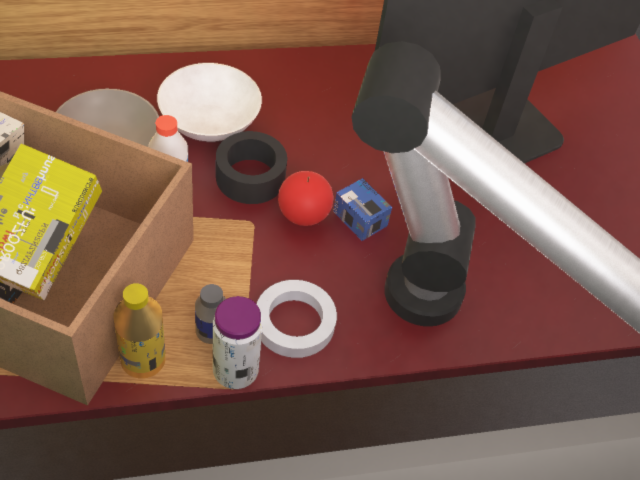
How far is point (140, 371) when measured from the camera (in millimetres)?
1178

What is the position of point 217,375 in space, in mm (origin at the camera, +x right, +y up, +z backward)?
(-135, -179, -1183)

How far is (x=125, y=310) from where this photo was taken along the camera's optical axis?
1098 millimetres

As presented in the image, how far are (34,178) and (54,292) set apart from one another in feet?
0.625

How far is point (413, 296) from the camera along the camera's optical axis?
127.4 cm

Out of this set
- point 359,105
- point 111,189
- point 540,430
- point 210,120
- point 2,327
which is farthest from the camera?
point 210,120

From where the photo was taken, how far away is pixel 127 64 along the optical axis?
1558mm

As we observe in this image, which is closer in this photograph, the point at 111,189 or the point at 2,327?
the point at 2,327

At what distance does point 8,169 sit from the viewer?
114.4cm

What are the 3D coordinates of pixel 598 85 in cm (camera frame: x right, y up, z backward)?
(51.0, 28.3, -164.4)

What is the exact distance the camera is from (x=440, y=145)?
3.333ft

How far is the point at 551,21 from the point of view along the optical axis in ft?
4.357

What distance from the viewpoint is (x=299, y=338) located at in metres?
1.227

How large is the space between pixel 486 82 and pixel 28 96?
749 millimetres

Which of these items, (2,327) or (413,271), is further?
(413,271)

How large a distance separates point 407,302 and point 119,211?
0.450 meters

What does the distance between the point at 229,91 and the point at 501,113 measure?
1.486 ft
